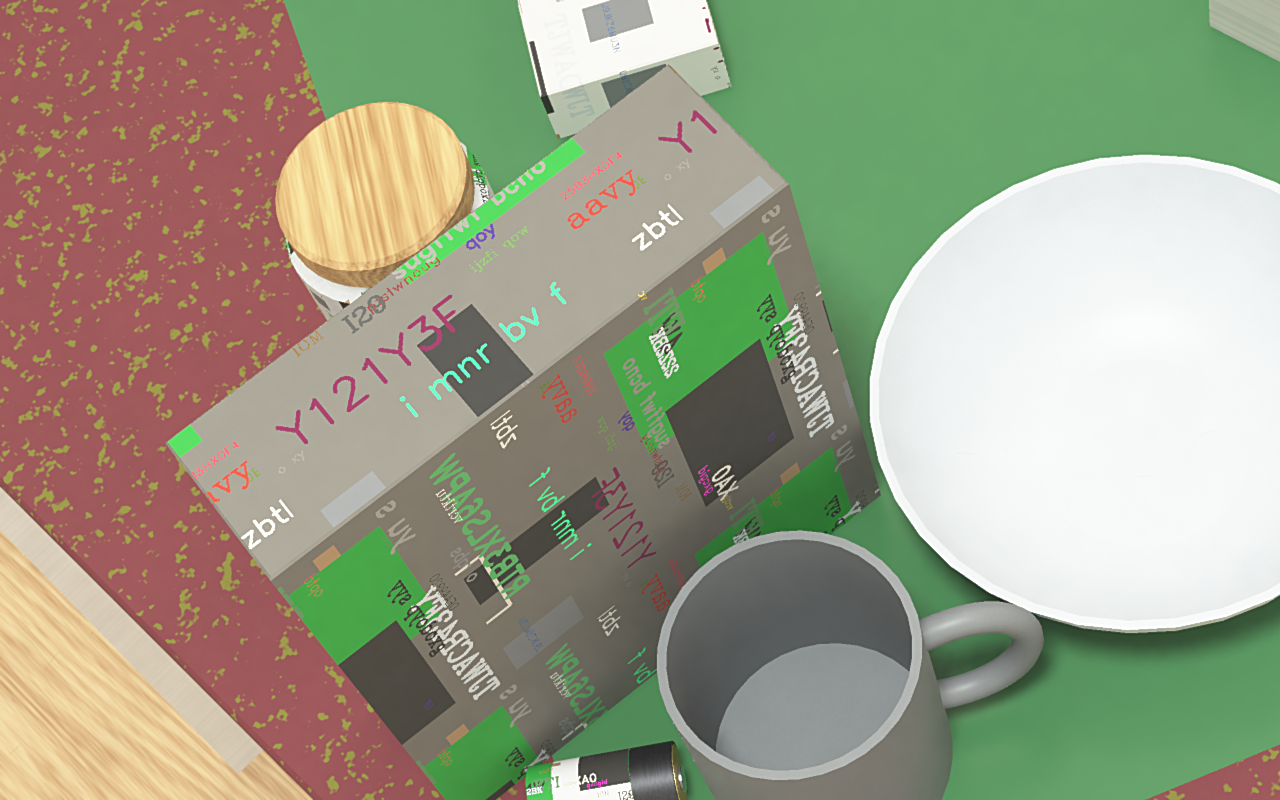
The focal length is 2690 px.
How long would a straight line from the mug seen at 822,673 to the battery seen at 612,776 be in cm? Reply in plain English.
The mug seen at 822,673 and the battery seen at 612,776 sit about 8.2 cm from each other.
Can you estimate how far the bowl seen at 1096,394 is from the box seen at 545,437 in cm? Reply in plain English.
As the crow flies, the box seen at 545,437 to the bowl seen at 1096,394 is 24.8 cm.
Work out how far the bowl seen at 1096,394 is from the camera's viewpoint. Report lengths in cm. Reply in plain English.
The depth of the bowl seen at 1096,394 is 94.0 cm.
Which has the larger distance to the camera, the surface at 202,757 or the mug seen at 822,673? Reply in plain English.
Measured from the camera, the farther of the surface at 202,757 and the mug seen at 822,673 is the surface at 202,757.
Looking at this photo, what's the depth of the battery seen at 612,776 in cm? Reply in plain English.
From the viewpoint of this photo, the battery seen at 612,776 is 88.7 cm away.
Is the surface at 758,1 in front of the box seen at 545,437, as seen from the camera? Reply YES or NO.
NO
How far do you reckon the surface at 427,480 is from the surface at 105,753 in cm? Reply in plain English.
The segment joining the surface at 427,480 and the surface at 105,753 has a length of 133.3 cm.
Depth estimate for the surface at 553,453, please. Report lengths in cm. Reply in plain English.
The z-distance from the camera to the surface at 553,453 is 78.7 cm.
